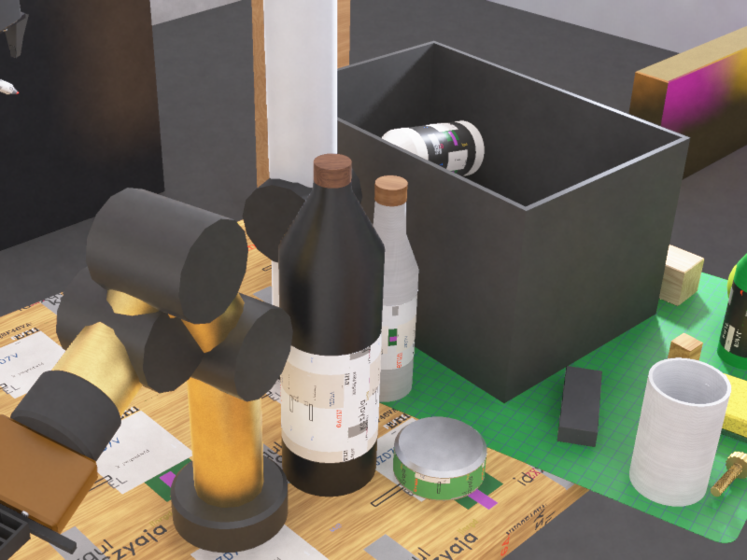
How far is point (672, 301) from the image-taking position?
1280 mm

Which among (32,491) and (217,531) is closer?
(32,491)

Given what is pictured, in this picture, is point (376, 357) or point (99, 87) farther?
point (99, 87)

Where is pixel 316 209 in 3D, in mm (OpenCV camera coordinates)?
(-45, -56, 868)

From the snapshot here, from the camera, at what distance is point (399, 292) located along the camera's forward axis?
1044 millimetres

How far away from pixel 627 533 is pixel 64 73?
197.7 centimetres

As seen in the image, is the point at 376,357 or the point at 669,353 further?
the point at 669,353

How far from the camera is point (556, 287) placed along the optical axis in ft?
3.575

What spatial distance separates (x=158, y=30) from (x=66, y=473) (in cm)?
441.8

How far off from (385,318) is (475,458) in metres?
0.163

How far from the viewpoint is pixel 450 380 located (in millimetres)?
1144

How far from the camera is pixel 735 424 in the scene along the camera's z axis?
1066 millimetres

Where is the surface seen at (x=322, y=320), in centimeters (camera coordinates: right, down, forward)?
(-4.1, 3.3, 89.0)

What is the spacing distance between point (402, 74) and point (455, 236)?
35.5cm

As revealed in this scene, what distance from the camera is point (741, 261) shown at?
1142mm

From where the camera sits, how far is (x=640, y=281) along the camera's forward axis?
1205 mm

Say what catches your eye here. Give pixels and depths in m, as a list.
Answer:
- bolt (732, 472): 1.008 m
- can (439, 458): 0.985 m

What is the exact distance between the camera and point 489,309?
3.546ft
